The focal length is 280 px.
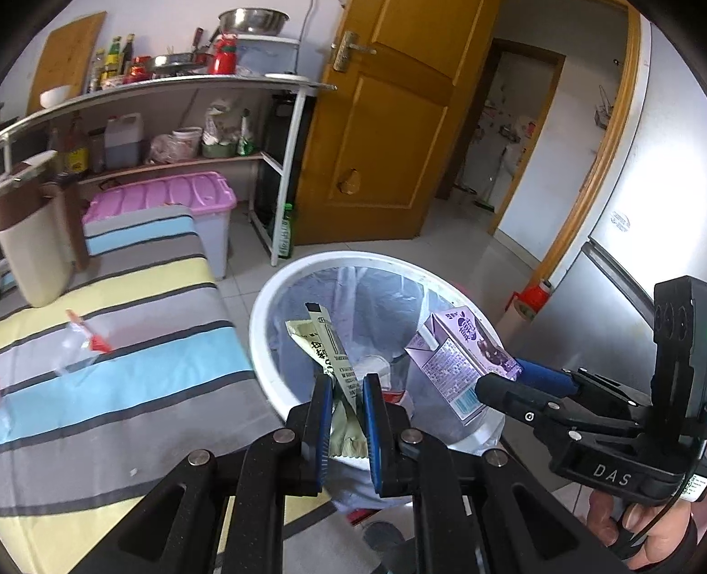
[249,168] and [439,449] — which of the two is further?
[249,168]

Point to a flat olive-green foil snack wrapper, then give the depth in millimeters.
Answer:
(328, 355), 118 millimeters

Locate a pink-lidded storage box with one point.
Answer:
(171, 201)

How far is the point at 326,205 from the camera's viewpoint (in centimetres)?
119.3

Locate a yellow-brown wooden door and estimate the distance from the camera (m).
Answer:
(398, 115), 1.050 m

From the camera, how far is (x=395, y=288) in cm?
34.1

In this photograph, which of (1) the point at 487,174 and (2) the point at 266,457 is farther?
(1) the point at 487,174

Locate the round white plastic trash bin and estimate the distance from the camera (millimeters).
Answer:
(262, 305), 219 millimeters

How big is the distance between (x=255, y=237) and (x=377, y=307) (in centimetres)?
104.9

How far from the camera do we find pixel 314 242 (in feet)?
4.220

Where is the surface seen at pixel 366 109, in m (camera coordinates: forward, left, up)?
(0.970, -0.056, 0.725)

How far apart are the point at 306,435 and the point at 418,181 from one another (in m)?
1.474

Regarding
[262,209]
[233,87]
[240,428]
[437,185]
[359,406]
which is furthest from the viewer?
[437,185]

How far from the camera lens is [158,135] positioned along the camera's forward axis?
81.4cm

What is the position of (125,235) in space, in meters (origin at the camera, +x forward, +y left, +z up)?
(0.249, 0.274, 0.069)

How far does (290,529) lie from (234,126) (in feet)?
3.897

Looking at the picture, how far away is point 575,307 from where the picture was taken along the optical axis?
1.698 feet

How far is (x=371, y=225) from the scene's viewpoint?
4.597ft

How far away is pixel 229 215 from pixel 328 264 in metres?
0.647

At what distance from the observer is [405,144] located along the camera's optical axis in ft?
3.851

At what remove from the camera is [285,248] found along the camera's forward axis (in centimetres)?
110.8
